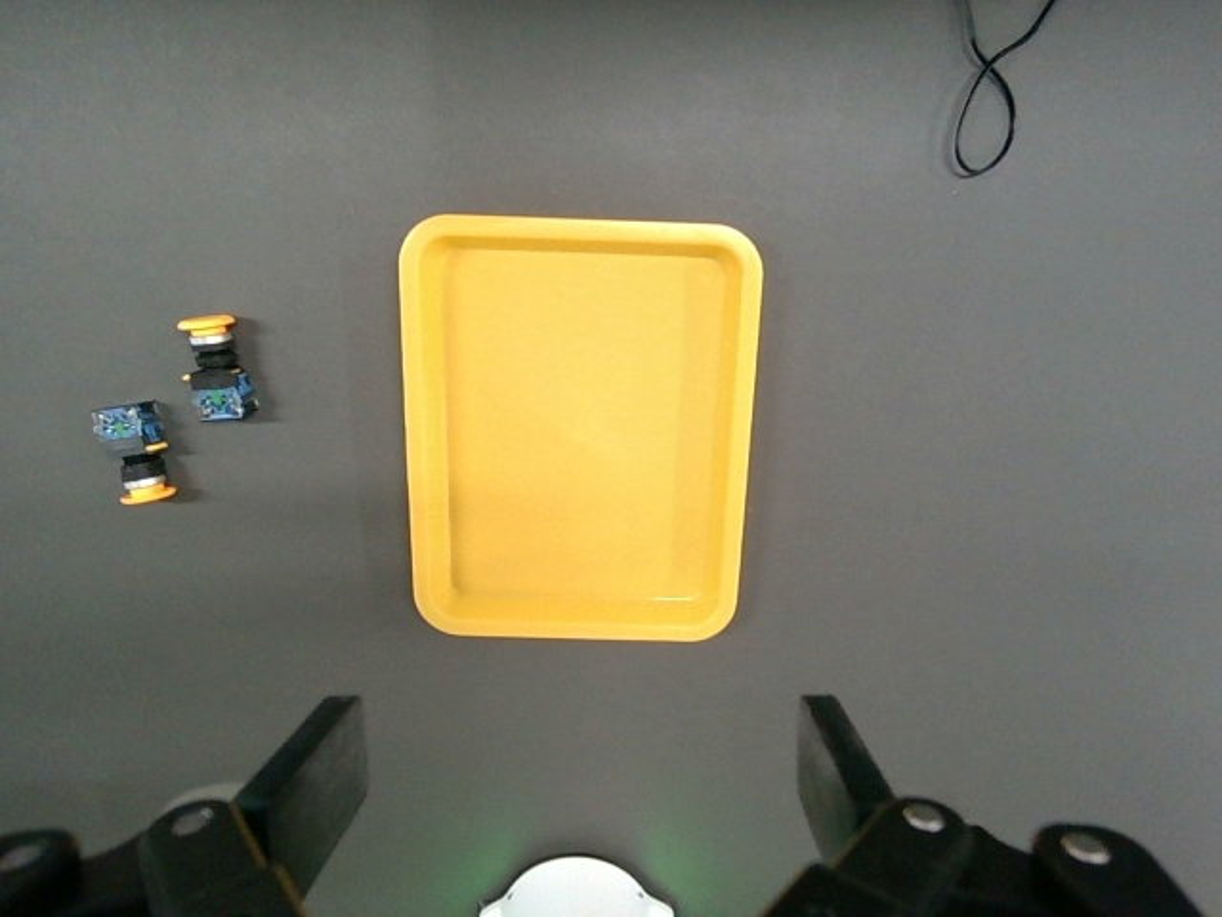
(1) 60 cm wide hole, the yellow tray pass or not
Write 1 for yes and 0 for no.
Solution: 1
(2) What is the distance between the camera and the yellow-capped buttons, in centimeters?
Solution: 58.9 cm
